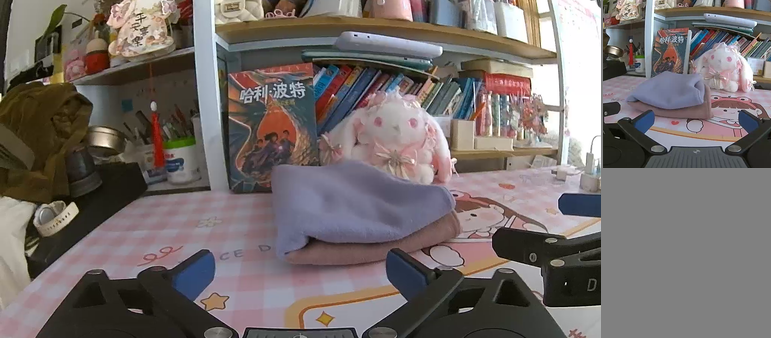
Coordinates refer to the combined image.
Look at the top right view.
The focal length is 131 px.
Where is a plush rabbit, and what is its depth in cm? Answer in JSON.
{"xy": [724, 68], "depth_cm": 44.6}
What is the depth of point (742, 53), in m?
0.567
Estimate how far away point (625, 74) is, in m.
0.676
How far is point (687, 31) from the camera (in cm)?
50.2
